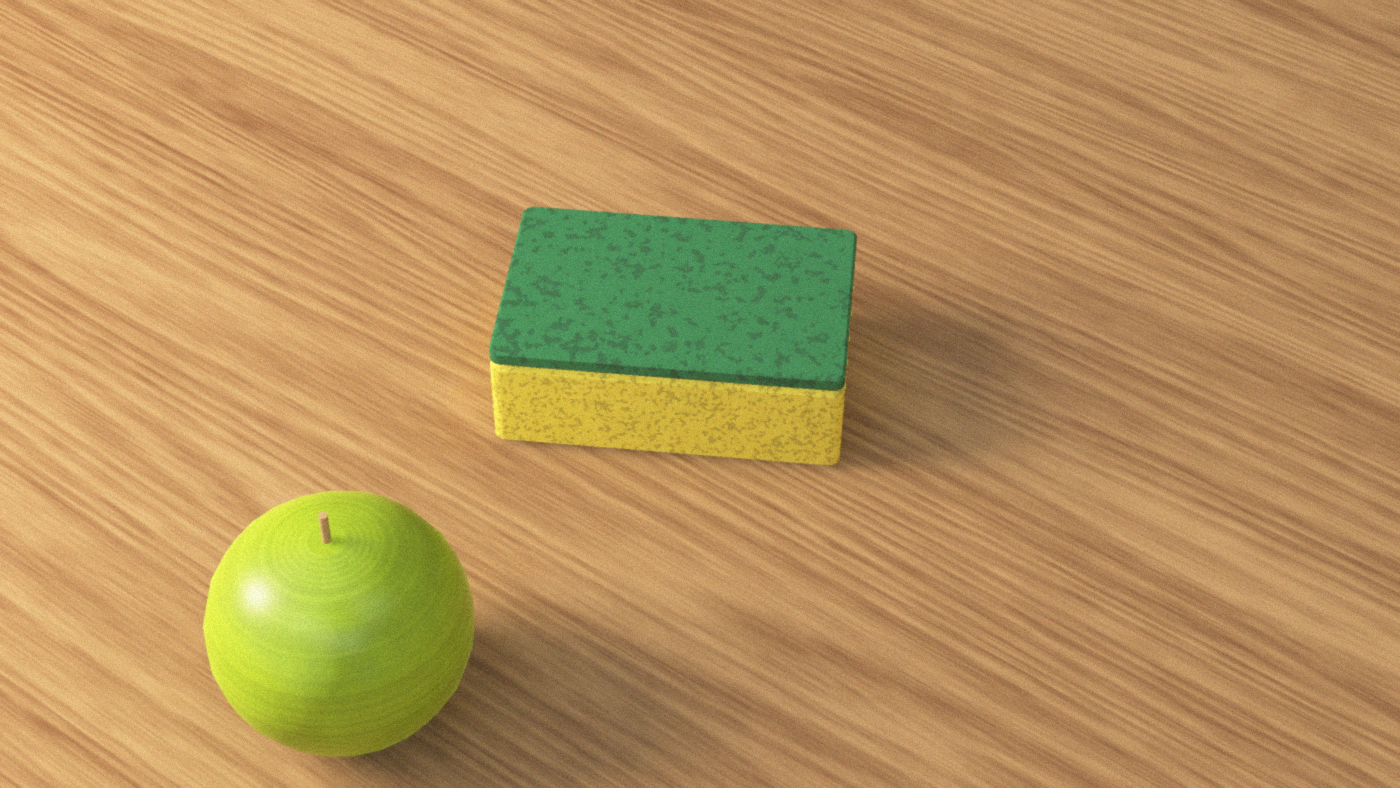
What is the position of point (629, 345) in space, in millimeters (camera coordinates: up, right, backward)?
(15, -22, -697)

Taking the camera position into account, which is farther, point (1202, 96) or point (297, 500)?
point (1202, 96)

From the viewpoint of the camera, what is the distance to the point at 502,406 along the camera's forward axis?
0.71 meters

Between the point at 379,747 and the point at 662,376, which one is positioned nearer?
the point at 379,747

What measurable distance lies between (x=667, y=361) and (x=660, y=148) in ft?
0.54

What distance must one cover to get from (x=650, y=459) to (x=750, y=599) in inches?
2.63

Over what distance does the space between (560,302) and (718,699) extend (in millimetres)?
143

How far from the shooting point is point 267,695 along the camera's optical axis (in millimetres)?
594

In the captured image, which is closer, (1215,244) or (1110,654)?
(1110,654)

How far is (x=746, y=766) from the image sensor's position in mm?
632

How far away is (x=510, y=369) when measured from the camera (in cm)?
69.9

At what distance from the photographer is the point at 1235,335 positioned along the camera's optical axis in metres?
0.76

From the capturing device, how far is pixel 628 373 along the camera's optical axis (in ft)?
2.28

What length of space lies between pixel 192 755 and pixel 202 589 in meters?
0.06

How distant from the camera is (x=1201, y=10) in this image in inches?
35.43

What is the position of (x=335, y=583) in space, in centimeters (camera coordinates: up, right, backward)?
(-5.1, -9.7, -59.1)

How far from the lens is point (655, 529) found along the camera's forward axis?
0.70 meters
